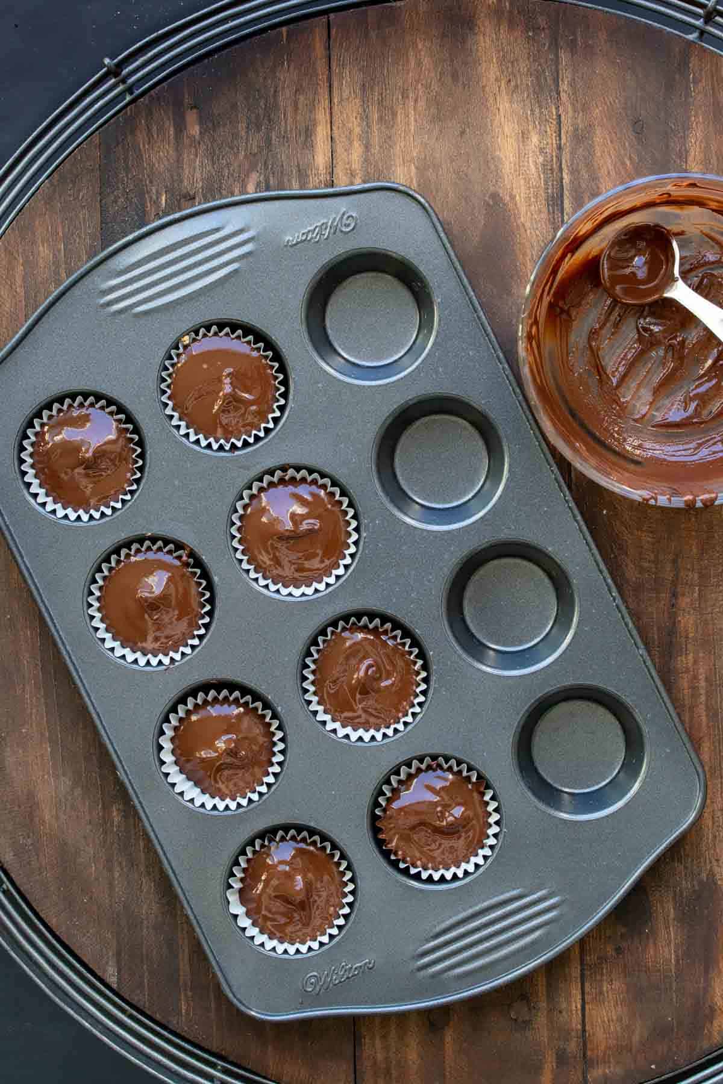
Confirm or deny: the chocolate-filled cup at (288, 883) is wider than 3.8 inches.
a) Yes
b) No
b
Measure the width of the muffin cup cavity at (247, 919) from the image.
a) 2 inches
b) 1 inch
a
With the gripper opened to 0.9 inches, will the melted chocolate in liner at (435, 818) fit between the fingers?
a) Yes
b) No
b
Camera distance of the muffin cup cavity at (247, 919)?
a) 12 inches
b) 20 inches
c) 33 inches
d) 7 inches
b
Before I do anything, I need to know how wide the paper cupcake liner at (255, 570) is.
2 inches
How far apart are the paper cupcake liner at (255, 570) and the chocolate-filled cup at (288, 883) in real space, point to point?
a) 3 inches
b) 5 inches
b
